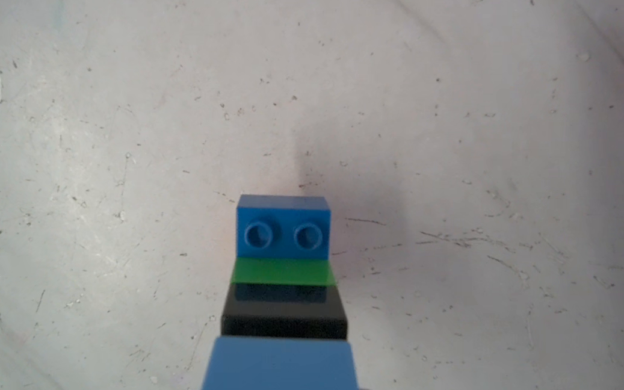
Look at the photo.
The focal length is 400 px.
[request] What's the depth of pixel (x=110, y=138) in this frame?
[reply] Approximately 17.8 centimetres
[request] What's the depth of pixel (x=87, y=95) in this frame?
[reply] Approximately 17.3 centimetres
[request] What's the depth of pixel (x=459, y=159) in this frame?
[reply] Approximately 19.6 centimetres
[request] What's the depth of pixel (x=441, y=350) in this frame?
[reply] Approximately 21.9 centimetres
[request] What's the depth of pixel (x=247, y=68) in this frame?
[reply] Approximately 17.7 centimetres
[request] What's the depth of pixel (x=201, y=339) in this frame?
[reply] Approximately 20.5 centimetres
